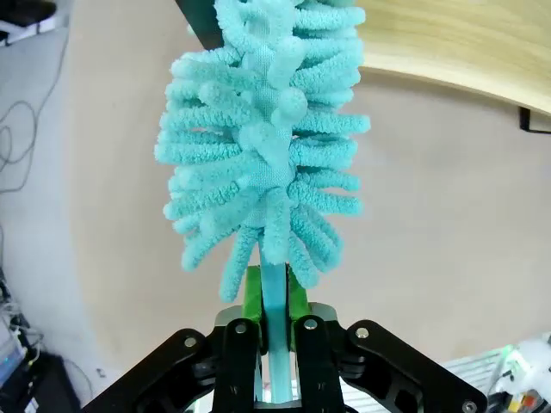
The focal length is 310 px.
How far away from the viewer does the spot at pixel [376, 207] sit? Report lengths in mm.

362 millimeters

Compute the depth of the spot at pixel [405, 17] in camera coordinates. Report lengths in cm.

16.1 centimeters

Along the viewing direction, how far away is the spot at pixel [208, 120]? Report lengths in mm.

95 millimeters

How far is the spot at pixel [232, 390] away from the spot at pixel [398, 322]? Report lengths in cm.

39.5 centimeters

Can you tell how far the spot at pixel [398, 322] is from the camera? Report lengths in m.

0.409 meters

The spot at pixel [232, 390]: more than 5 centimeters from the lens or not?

Yes

